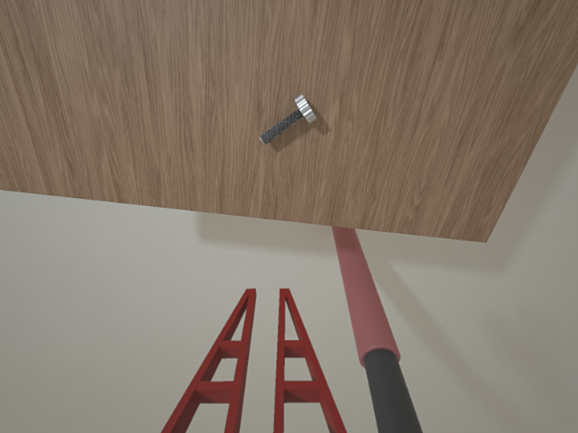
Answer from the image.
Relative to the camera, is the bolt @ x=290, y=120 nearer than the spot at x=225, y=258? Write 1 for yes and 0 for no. 1
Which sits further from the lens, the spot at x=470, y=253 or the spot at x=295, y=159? spot at x=470, y=253
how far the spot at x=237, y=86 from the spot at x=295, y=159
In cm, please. 13.2
